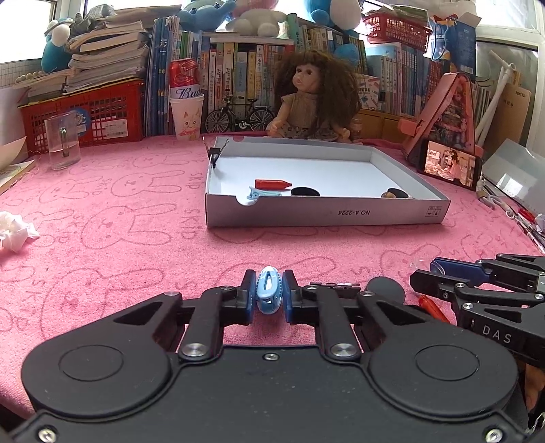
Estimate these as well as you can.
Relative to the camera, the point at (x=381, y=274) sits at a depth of 20 centimetres.
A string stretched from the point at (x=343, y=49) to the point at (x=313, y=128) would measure 26 centimetres.
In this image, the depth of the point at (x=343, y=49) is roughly 55 centimetres.
